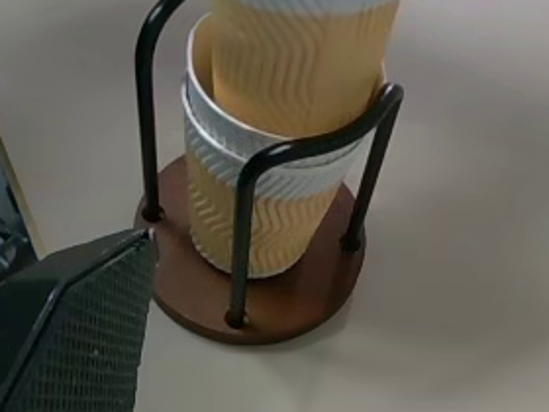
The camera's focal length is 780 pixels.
What's the camera depth reading for the paper cups located at (x=295, y=40)?
1: 0.23 m
2: 0.67 m
3: 0.39 m
4: 1.14 m
1: 0.23 m
How far off is the surface at (x=532, y=257) from whoever took this picture?
1: 0.75 m
2: 0.37 m
2: 0.37 m
Is the distance from the camera to the surface at (x=261, y=242) smaller than the distance from the camera to the surface at (x=38, y=303)?
1: Yes
2: No
2: No
depth of the surface at (x=477, y=265)
1: 0.37 m
2: 0.18 m
1: 0.37 m
How far away from the viewer does the surface at (x=259, y=159) sit?
1: 0.54 m
2: 0.25 m
2: 0.25 m
From this vantage point, how far off is the surface at (x=36, y=91)?
1: 0.68 m
2: 0.40 m
2: 0.40 m
How far apart, point to point, are the surface at (x=226, y=148) and the paper cups located at (x=295, y=40)?
1: 0.03 m
2: 0.02 m
3: 0.10 m
4: 0.06 m
4: 0.06 m
Estimate how far the surface at (x=38, y=303) lies from the surface at (x=532, y=257) in the physical scene.
1: 0.33 m
2: 0.16 m
3: 0.07 m
4: 0.72 m
1: 0.33 m
